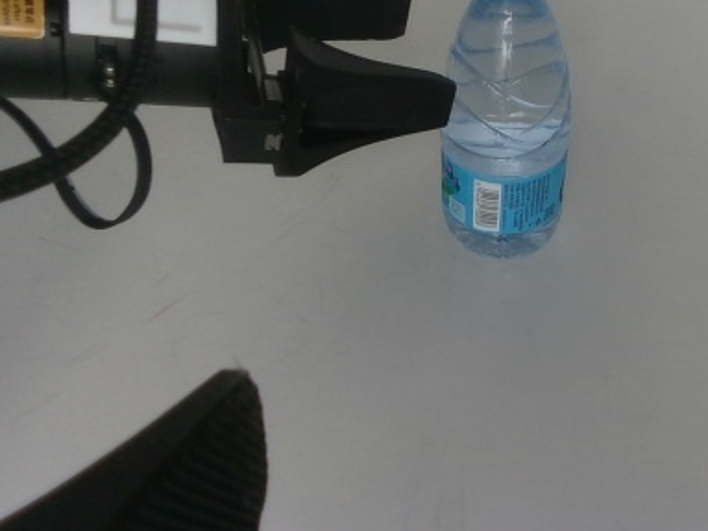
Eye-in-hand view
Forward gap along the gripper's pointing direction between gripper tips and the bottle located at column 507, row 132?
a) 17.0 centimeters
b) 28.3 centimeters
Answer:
b) 28.3 centimeters
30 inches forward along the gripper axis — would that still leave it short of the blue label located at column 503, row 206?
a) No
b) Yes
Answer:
a) No
